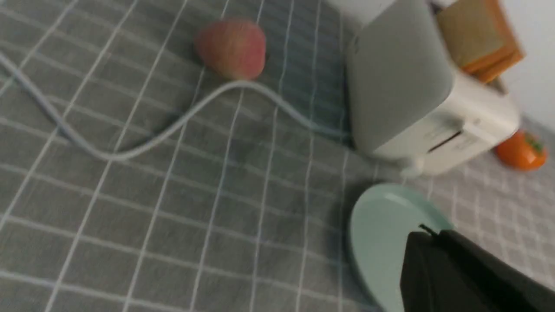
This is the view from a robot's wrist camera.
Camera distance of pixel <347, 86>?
Around 0.487 metres.
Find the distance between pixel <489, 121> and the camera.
0.407 metres from the camera.
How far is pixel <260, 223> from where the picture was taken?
It's about 0.347 metres away.
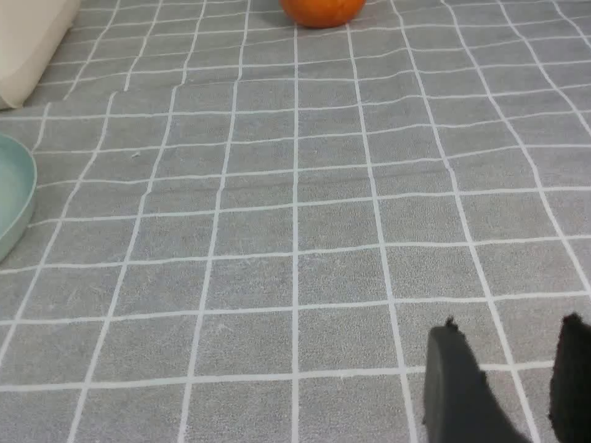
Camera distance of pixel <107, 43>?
Around 0.567 metres.
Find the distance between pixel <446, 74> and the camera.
0.458 metres from the camera.
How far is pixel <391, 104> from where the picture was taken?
It's about 0.431 metres away.
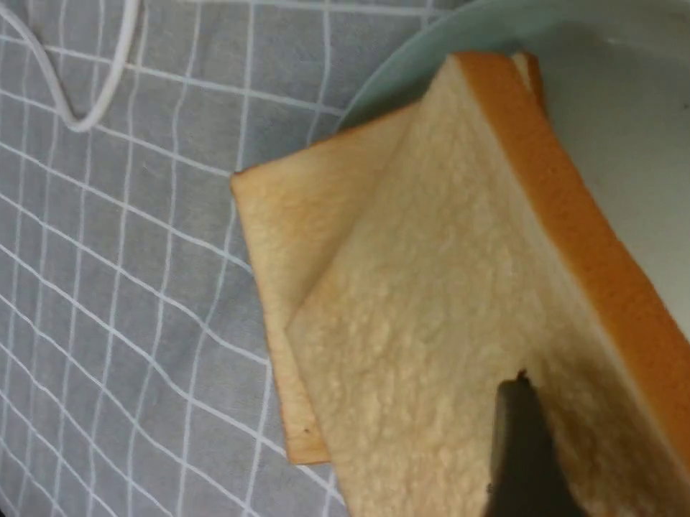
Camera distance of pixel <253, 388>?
Around 0.323 metres.
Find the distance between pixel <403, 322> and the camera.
0.144 metres from the camera.
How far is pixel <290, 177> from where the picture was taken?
It's about 0.221 metres away.
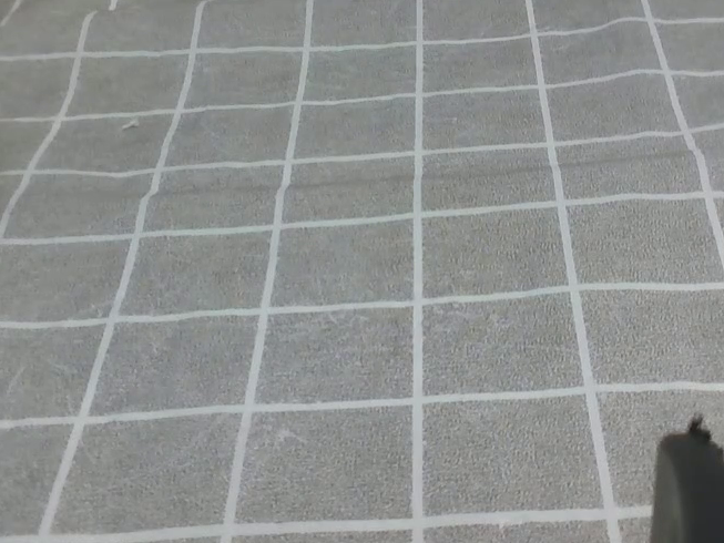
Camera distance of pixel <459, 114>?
Around 0.393 metres.
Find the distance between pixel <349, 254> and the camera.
0.340 metres from the camera.
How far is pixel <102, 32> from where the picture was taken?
It's about 0.462 metres away.
